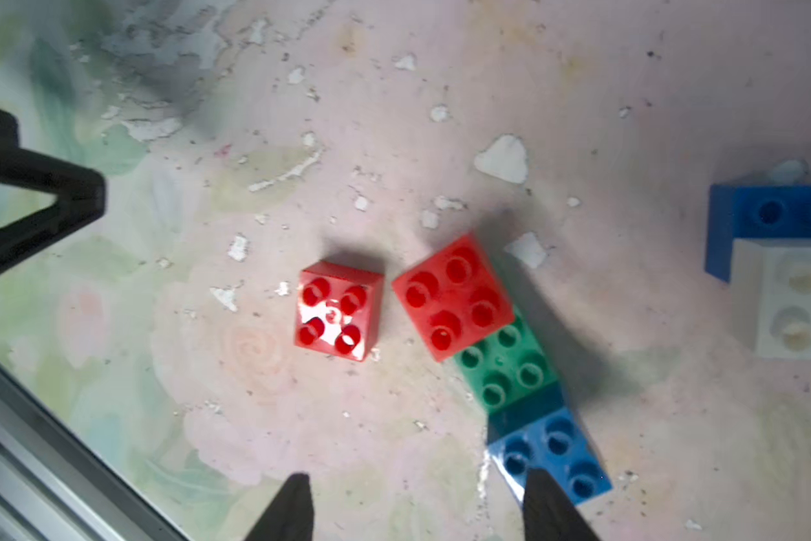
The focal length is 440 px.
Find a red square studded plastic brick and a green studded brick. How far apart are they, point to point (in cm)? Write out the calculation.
Red square studded plastic brick: pixel (454, 300), depth: about 15.9 cm
Green studded brick: pixel (506, 367), depth: about 16.6 cm
Offset in the image plane: about 3.2 cm
Depth offset = 16.6 - 15.9 = 0.7 cm
Distance = sqrt(offset in the image plane^2 + depth offset^2) = sqrt(3.2^2 + 0.7^2) = 3.3 cm
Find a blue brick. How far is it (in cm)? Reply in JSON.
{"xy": [747, 211], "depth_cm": 14.4}
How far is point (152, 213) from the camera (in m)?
0.213
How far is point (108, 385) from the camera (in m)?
0.233
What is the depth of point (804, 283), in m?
0.126
